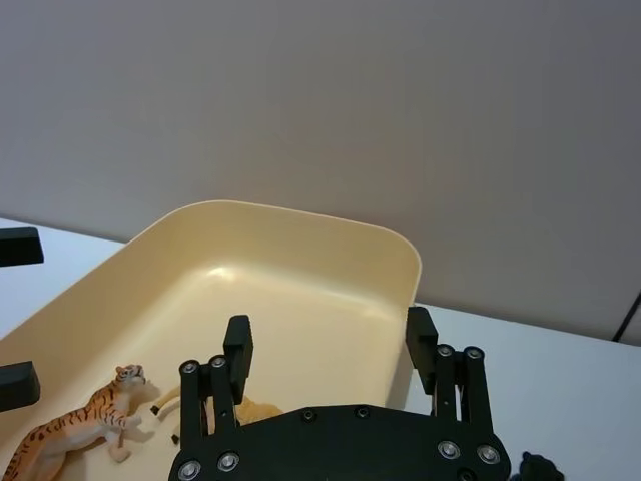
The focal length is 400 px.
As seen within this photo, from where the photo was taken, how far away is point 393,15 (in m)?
0.246

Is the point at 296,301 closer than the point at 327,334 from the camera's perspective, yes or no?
No

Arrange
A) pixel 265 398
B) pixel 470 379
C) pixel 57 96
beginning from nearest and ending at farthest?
pixel 470 379, pixel 265 398, pixel 57 96

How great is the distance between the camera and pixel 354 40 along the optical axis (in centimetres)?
26.3

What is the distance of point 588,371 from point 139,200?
45.7cm

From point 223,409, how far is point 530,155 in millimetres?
249

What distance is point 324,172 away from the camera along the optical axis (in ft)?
1.100

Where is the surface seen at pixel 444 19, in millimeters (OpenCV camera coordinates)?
(76, -135, 238)

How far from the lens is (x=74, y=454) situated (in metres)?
0.275

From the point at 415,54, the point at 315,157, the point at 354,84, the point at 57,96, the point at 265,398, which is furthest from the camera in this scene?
the point at 57,96

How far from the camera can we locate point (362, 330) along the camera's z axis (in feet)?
1.141

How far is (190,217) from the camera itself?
1.271 feet

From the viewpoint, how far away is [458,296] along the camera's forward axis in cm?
36.3

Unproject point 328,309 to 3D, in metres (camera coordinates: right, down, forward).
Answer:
(0.008, 0.064, 0.370)

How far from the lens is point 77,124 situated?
0.398m

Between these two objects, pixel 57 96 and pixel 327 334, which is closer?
pixel 327 334

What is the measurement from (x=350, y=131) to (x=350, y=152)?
0.018 metres

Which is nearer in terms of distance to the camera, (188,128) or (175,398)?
(175,398)

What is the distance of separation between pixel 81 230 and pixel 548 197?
0.528 meters

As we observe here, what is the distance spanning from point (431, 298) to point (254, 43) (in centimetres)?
26.8

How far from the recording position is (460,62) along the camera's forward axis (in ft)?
0.817

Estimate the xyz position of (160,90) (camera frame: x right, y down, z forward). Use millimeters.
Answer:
(-137, -131, 340)

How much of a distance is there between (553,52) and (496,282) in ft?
0.601
